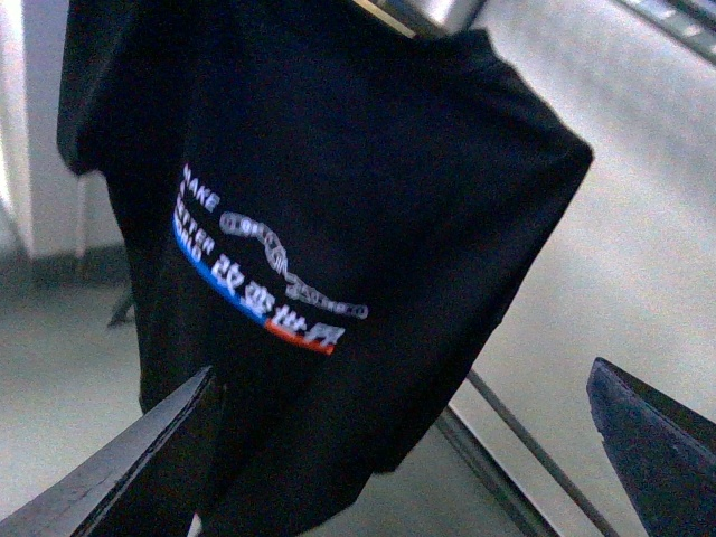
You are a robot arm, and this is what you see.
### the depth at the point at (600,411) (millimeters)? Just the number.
97

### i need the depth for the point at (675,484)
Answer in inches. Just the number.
3.0

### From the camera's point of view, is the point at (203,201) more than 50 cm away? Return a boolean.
False

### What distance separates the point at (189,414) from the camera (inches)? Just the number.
3.3

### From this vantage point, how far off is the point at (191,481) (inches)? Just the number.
3.4

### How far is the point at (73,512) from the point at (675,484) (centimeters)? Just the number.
9.6

